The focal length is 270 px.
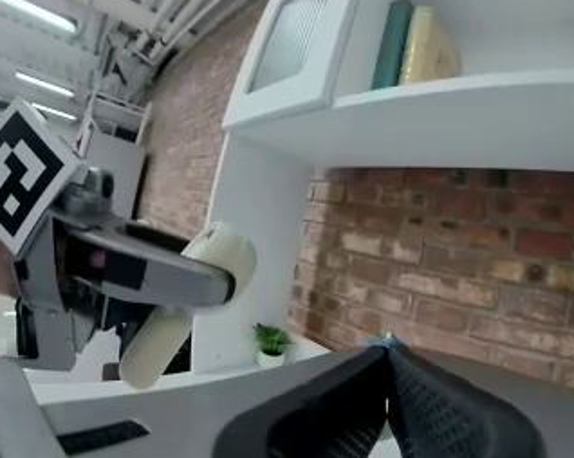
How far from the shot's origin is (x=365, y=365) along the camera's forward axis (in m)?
0.090

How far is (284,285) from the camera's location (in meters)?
0.734

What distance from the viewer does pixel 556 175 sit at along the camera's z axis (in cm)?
32.6

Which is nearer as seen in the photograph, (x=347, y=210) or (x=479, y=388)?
(x=479, y=388)

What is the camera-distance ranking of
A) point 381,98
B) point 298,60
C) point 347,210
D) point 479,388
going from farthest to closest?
point 347,210 > point 298,60 > point 381,98 > point 479,388

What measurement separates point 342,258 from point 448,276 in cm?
29.4

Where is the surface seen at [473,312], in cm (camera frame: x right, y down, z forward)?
(35.2, 17.7, 43.7)

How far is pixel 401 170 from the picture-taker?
59.9cm

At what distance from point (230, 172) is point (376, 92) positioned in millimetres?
386

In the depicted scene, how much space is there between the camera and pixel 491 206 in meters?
0.426

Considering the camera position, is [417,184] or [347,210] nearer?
[417,184]

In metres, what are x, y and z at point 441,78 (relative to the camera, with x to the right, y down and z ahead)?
(0.256, -0.271, 0.382)

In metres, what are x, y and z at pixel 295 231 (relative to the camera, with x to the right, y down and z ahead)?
(0.020, 0.007, 0.732)

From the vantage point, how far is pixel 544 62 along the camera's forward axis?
29.6 centimetres

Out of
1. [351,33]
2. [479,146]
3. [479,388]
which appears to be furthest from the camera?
[351,33]

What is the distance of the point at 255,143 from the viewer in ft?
2.046

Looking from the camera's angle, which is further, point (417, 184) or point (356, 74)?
point (417, 184)

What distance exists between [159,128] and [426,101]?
3.005 m

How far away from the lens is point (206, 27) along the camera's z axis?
8.188 feet

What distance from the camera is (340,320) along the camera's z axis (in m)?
0.699

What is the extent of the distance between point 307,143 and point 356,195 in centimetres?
23.2

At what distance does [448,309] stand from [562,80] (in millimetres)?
473

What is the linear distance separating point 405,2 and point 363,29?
0.126m
